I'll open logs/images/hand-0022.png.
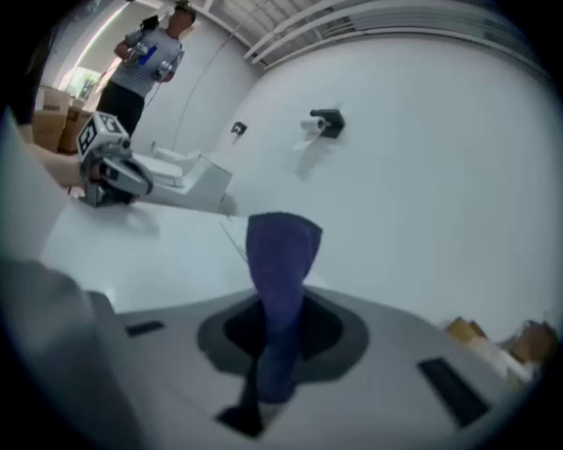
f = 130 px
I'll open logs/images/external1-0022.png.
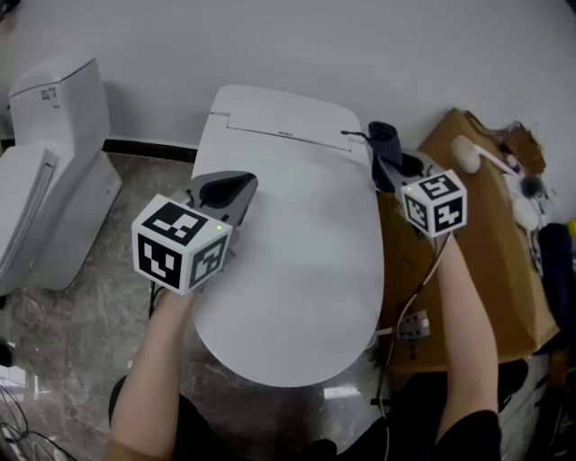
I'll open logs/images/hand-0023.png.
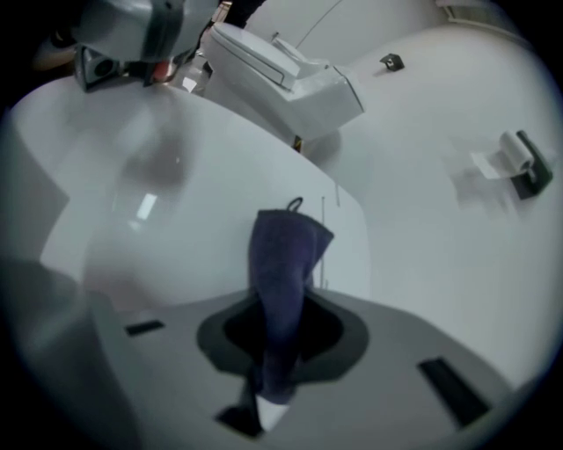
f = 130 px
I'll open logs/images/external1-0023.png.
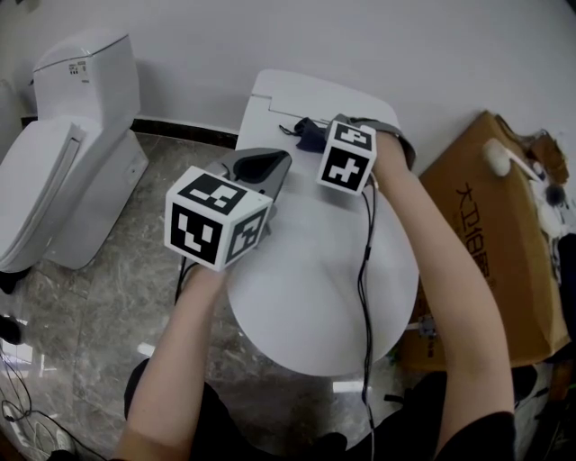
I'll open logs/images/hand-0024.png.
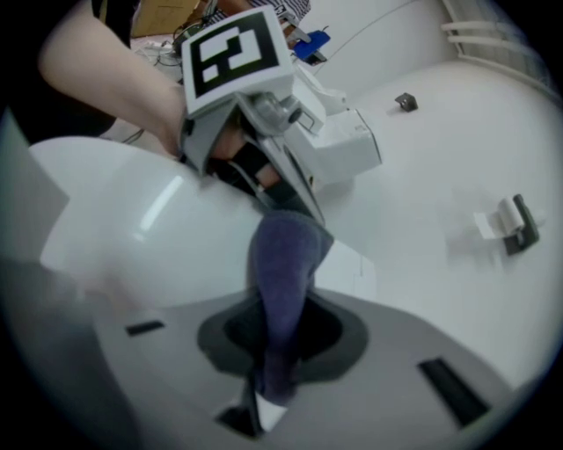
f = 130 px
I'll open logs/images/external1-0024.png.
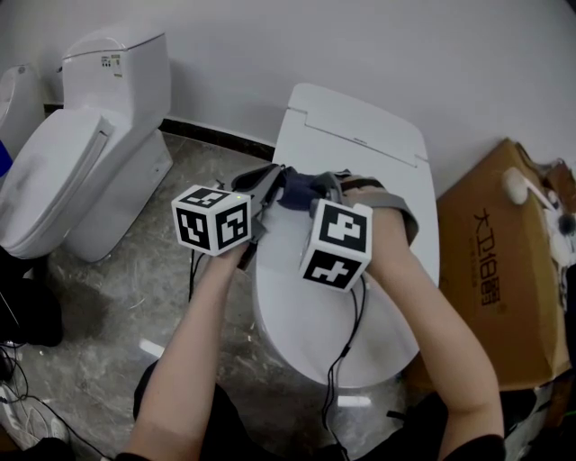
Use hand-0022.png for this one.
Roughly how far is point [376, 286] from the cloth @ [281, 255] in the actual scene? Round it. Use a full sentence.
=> A straight line from point [376, 286] to the cloth @ [281, 255] would be 43 centimeters long.
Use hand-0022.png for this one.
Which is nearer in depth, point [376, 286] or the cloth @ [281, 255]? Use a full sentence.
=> Between point [376, 286] and the cloth @ [281, 255], the one that comes first in depth is the cloth @ [281, 255].
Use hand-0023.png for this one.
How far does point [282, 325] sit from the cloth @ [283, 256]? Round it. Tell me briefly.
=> Between the cloth @ [283, 256] and point [282, 325], the distance is 4 centimeters.
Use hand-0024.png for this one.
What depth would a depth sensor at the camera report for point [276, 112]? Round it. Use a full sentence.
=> Judging by eye, point [276, 112] is 8 centimeters from the camera.
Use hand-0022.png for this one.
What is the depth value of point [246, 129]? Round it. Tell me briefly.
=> The range from the camera to point [246, 129] is 124 centimeters.
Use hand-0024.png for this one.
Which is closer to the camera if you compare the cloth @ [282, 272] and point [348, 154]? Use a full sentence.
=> Weighing the cloth @ [282, 272] against point [348, 154] for camera distance, the nearer is the cloth @ [282, 272].
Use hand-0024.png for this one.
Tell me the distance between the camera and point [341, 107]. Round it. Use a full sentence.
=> The estimated depth of point [341, 107] from the camera is 106 centimeters.
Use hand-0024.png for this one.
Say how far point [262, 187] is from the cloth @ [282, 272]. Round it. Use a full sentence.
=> The distance separating point [262, 187] and the cloth @ [282, 272] is roughly 7 centimeters.
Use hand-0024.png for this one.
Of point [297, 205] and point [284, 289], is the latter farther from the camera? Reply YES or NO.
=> NO.
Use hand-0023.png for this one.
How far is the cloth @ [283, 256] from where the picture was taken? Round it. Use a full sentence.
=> Along the camera's viewing axis, the cloth @ [283, 256] is 9 centimeters out.
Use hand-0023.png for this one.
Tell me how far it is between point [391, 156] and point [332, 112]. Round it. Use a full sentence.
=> The vector from point [391, 156] to point [332, 112] has a length of 29 centimeters.
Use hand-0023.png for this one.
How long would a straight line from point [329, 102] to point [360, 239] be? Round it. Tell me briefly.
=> The distance separating point [329, 102] and point [360, 239] is roughly 51 centimeters.
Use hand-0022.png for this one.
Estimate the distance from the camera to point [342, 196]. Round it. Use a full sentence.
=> Judging by eye, point [342, 196] is 48 centimeters from the camera.
